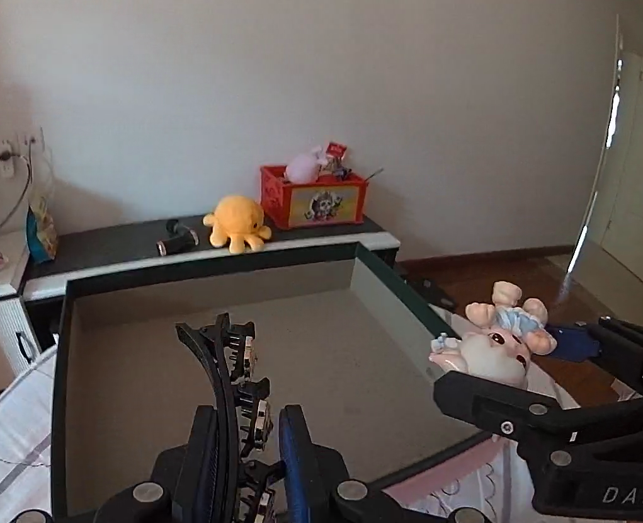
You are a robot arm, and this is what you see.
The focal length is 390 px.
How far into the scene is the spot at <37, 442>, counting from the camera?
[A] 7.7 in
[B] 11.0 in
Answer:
A
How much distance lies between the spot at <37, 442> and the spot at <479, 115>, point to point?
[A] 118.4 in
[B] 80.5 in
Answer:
B
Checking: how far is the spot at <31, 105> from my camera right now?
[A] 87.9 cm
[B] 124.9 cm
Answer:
A
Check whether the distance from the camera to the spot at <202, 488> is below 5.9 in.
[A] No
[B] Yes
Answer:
B
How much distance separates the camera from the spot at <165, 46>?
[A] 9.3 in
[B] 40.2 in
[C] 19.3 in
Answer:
B
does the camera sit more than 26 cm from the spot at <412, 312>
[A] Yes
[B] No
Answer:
A
